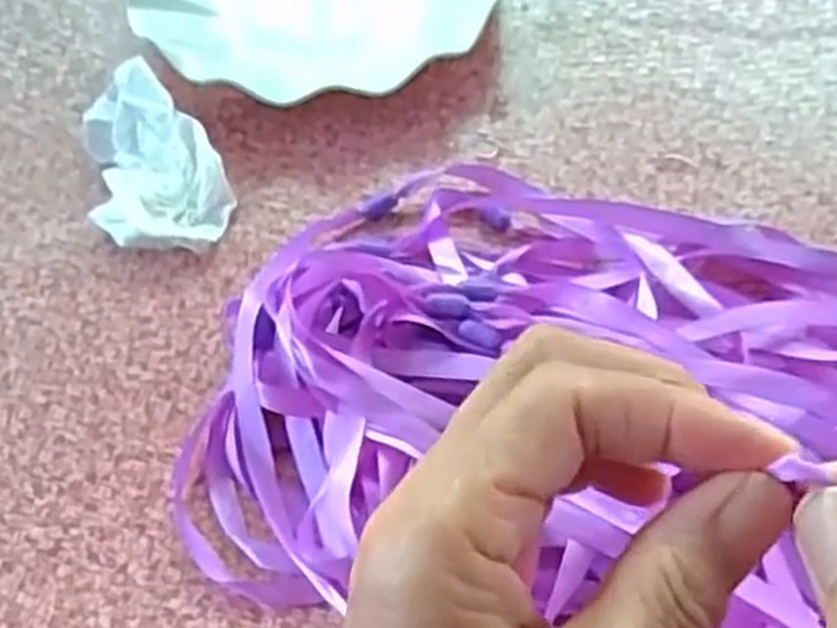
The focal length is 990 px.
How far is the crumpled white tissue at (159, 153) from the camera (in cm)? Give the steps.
Endpoints: (140, 55), (140, 247)
Actual size ≈ 8.7 cm
Apparent size = 247 - 55 = 192 px
Depth = focal length × actual size / apparent size = 990 × 8.7 / 192 = 44.9 cm
